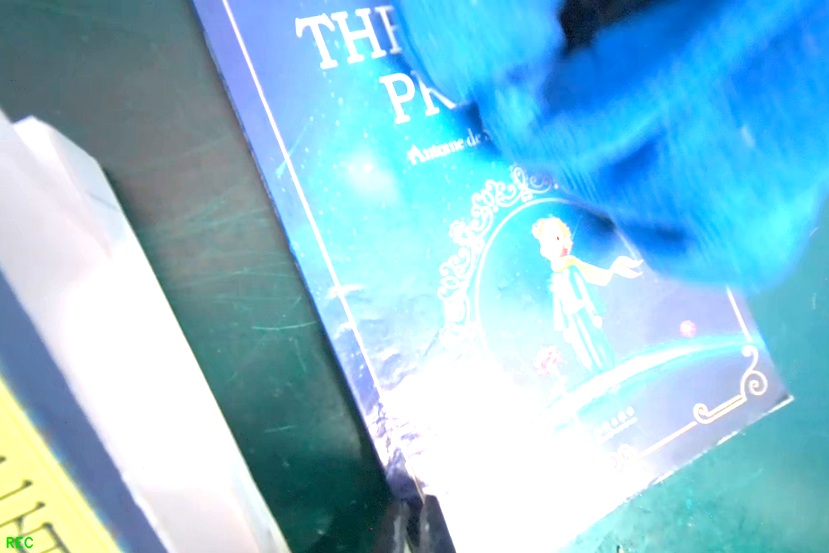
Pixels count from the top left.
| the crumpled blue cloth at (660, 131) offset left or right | 5.8 centimetres to the right |
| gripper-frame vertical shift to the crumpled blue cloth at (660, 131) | 8.7 centimetres up |
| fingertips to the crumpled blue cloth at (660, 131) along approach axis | 2.5 centimetres |
